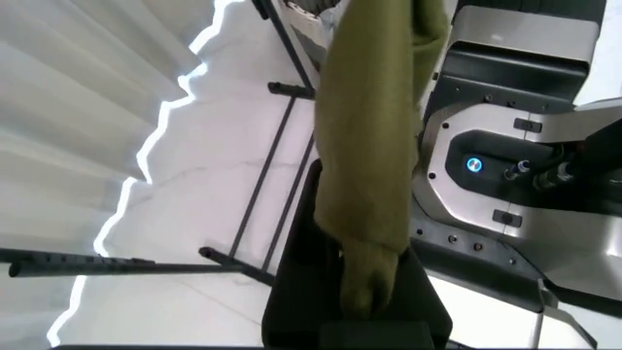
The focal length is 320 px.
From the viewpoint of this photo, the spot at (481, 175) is 34.0 cm away.
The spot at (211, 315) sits 112.0 cm from the camera.
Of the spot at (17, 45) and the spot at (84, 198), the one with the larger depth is the spot at (84, 198).
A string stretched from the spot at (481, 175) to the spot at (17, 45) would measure 123.5 cm.
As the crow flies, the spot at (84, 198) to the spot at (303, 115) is 92.0 cm.
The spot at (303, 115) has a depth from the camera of 126.0 cm.
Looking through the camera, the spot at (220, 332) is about 109.1 cm away.
